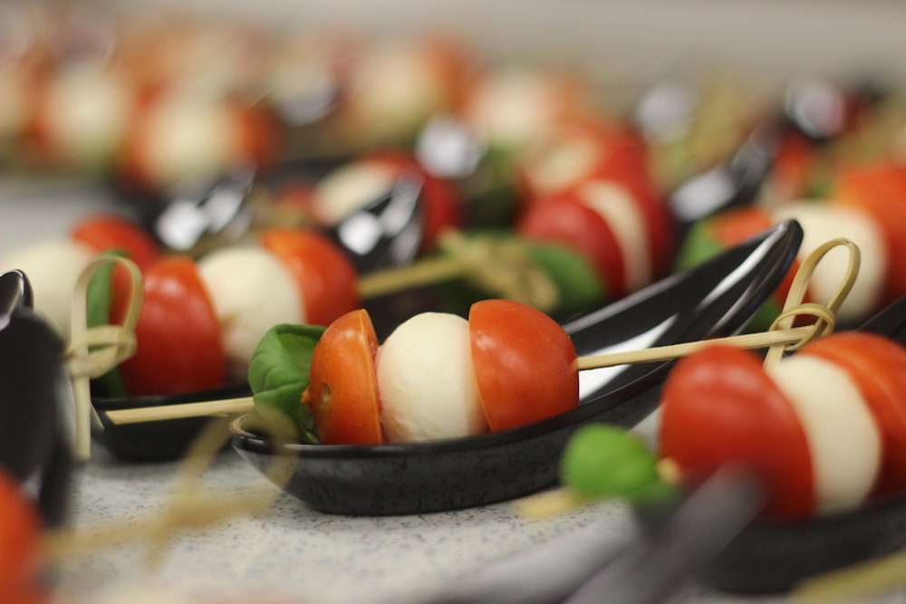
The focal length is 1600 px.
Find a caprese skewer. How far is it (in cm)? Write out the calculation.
Location: (822, 223)
Opposite edges: (684, 241), (905, 234)
Size in the image = sqrt((905 - 684)**2 + (241 - 234)**2) = 221 px
Actual size ~ 4.8 cm
Depth = focal length * actual size / size in the image = 1600 * 4.8 / 221 = 34.8 cm
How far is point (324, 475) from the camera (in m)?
0.265
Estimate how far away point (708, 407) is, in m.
0.229
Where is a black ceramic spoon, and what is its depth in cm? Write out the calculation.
Location: (539, 443)
Opposite edges: (313, 506), (797, 248)
Size in the image = sqrt((797 - 313)**2 + (506 - 248)**2) = 548 px
Actual size ~ 9.3 cm
Depth = focal length * actual size / size in the image = 1600 * 9.3 / 548 = 27.2 cm
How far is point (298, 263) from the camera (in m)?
0.318
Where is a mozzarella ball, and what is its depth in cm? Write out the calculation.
Location: (832, 430)
Opposite edges: (804, 356), (859, 503)
Size in the image = sqrt((859 - 804)**2 + (503 - 356)**2) = 157 px
Actual size ~ 2.3 cm
Depth = focal length * actual size / size in the image = 1600 * 2.3 / 157 = 23.4 cm
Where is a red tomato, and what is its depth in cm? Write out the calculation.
Location: (736, 426)
Opposite edges: (674, 368), (814, 502)
Size in the image = sqrt((814 - 674)**2 + (502 - 368)**2) = 194 px
Actual size ~ 2.8 cm
Depth = focal length * actual size / size in the image = 1600 * 2.8 / 194 = 23.1 cm
